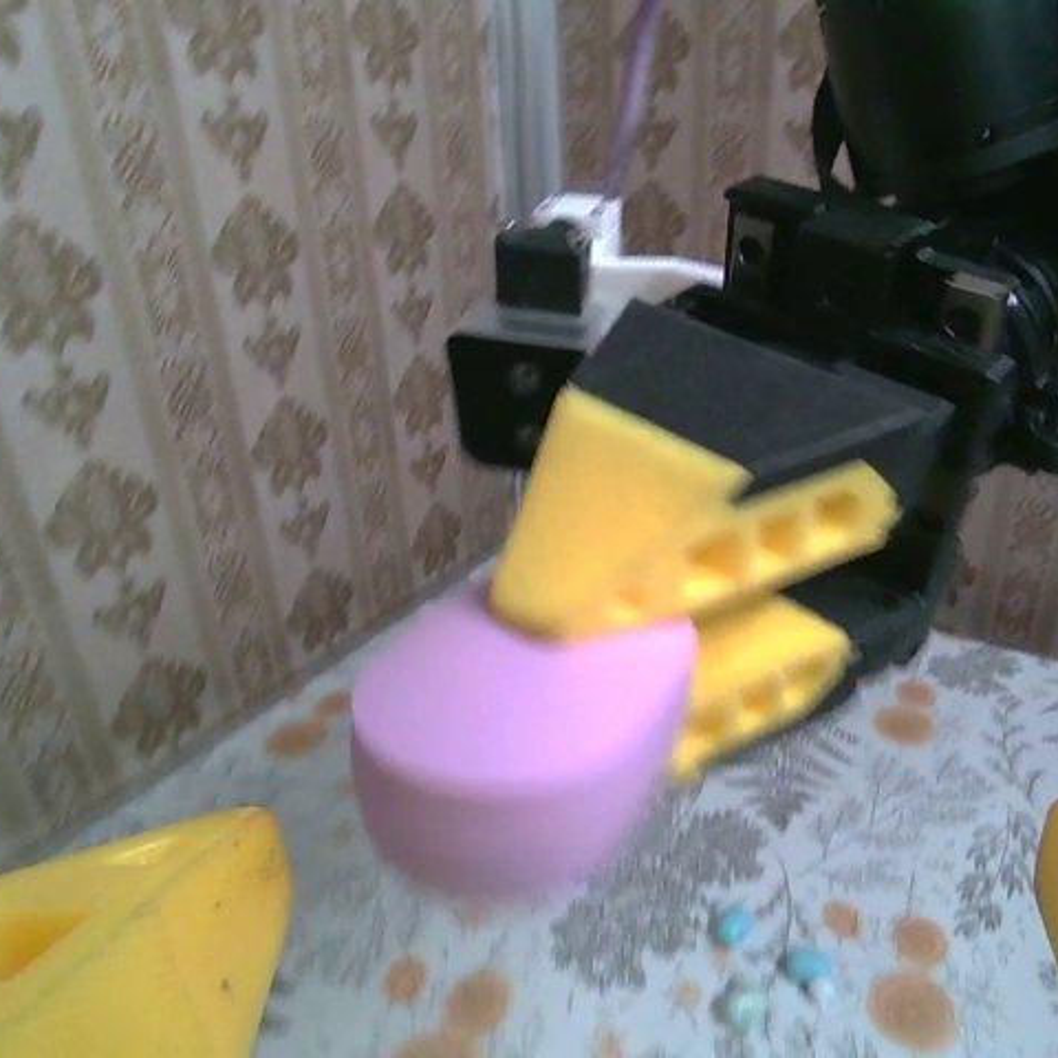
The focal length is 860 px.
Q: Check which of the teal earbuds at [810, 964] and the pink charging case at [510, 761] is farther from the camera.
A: The teal earbuds is the more distant one.
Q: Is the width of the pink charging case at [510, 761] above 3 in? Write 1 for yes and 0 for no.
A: 0
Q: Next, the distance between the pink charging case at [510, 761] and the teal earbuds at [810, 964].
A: Looks like 367 mm.
